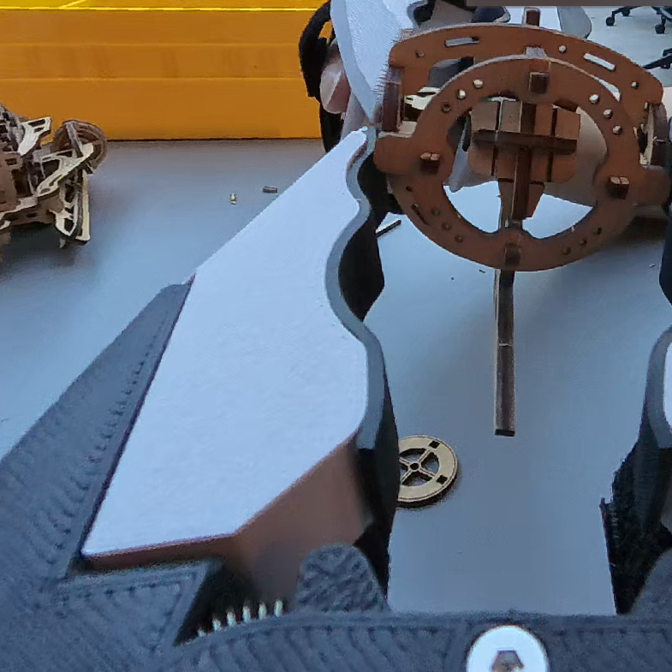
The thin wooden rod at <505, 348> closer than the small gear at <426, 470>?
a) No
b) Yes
b) Yes
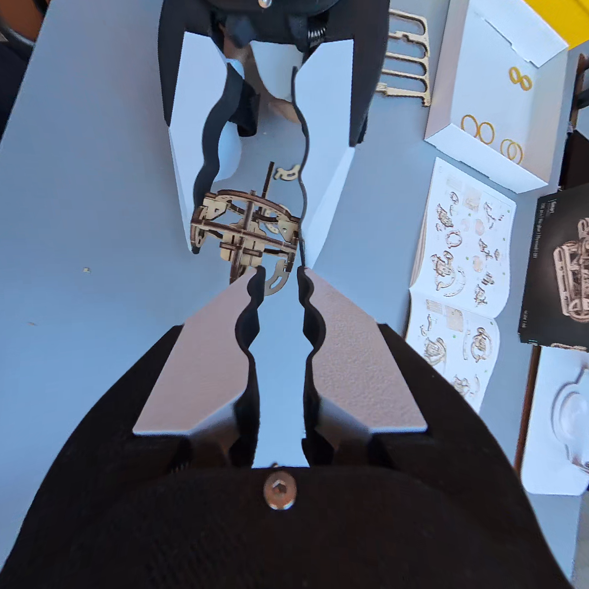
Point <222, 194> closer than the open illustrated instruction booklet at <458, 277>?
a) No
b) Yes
b) Yes
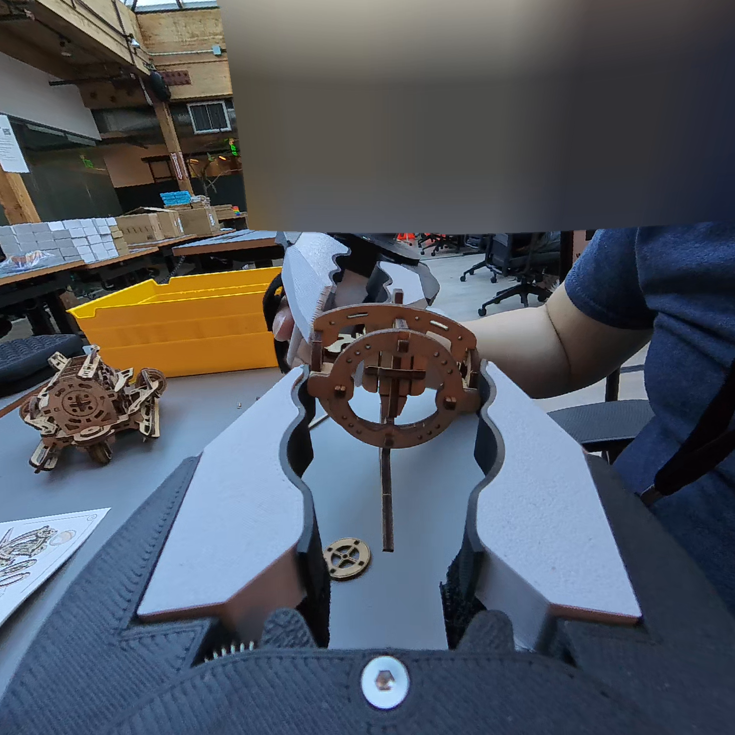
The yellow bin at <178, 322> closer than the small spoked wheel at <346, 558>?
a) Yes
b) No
b) No
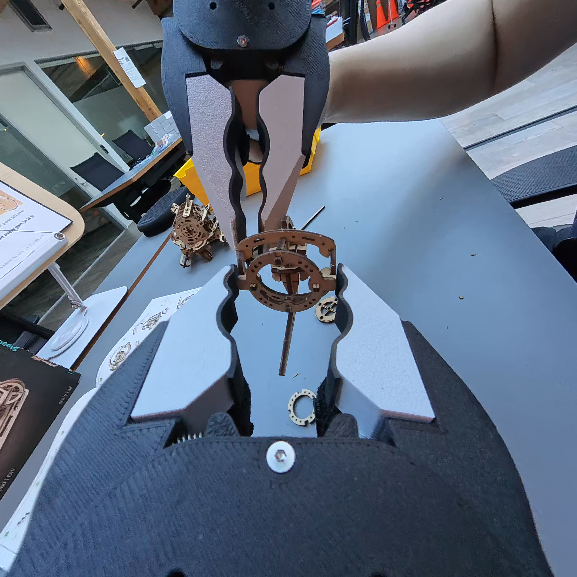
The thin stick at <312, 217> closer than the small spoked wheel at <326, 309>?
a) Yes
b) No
b) No
